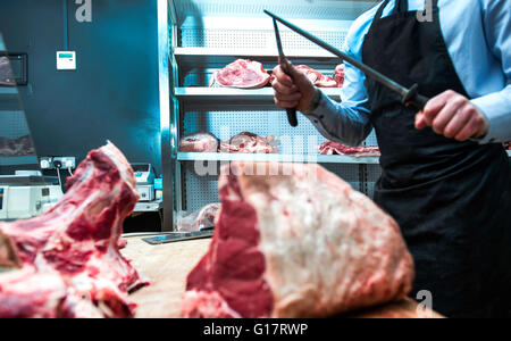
### Give an estimate of the overall length of the plastic-wrapped meat @ (242,75). Answer in metres. Return JSON.
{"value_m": 0.26}

### Does the raw meat @ (295,247) measure less than 0.6 metres from side to side? Return JSON.
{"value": true}

### how far is it the plastic-wrapped meat @ (242,75) to the raw meat @ (295,247)
Answer in metres. Return JSON.
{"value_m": 1.50}

